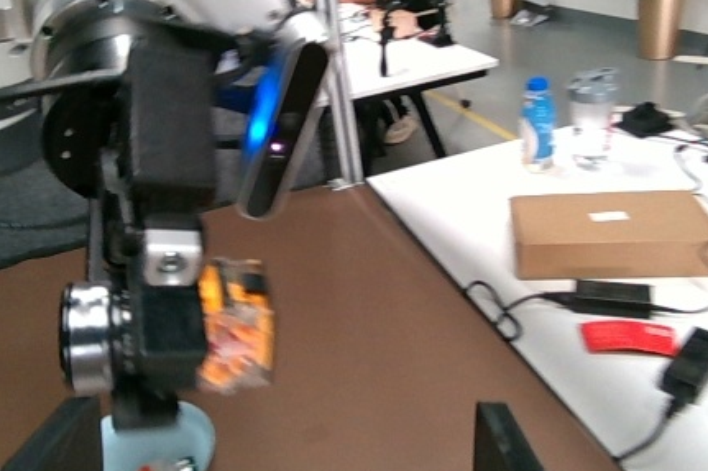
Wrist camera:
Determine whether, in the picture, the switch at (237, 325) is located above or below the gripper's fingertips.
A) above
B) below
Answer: A
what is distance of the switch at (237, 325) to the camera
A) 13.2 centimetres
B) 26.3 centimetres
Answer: B
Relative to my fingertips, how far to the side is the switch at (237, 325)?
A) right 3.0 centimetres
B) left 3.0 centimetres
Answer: B
